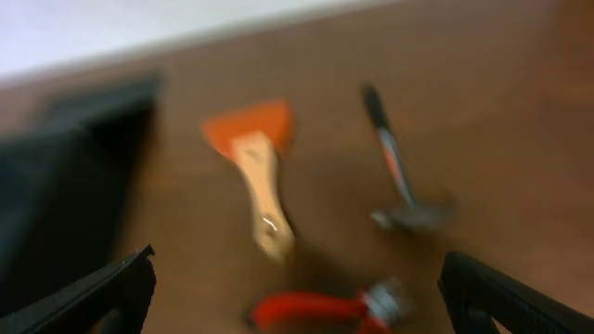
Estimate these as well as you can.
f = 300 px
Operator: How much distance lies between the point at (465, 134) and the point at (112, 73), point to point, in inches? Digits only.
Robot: 20.5
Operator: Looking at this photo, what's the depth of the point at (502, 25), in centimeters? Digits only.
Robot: 39.8
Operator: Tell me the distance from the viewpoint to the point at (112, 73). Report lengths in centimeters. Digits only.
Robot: 49.2
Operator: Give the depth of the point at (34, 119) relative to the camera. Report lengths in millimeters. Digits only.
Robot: 429
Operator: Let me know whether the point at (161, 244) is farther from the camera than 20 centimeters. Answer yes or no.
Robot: yes
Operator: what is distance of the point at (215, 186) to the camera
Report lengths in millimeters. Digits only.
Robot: 287
